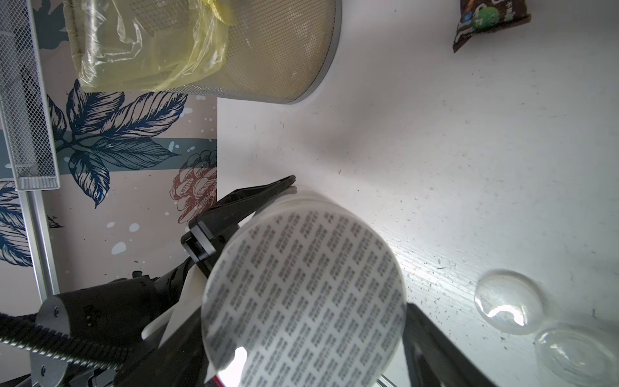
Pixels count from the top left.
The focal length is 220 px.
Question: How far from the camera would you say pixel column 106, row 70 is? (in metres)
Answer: About 0.181 metres from the camera.

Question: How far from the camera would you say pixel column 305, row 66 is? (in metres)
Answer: About 0.328 metres from the camera.

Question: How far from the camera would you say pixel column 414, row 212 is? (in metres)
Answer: About 0.292 metres from the camera.

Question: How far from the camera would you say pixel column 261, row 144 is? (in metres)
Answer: About 0.496 metres from the camera.

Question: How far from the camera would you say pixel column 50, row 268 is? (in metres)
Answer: About 0.483 metres from the camera.

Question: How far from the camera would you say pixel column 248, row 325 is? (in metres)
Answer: About 0.085 metres from the camera.

